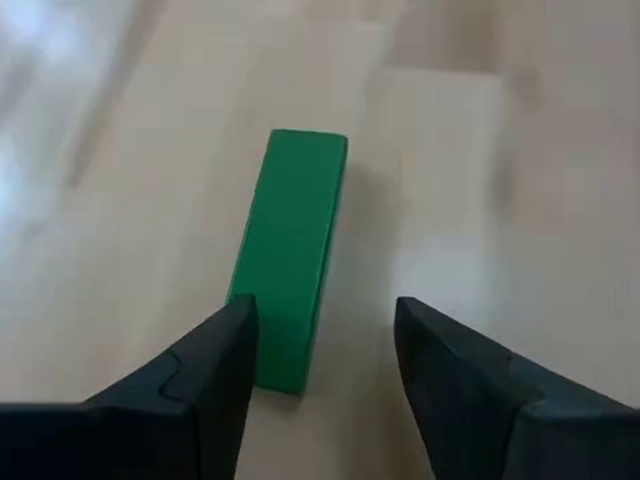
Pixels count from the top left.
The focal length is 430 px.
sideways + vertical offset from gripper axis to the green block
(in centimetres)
1.1 centimetres to the left, then 1.5 centimetres up

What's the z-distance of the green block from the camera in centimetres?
9.1 centimetres

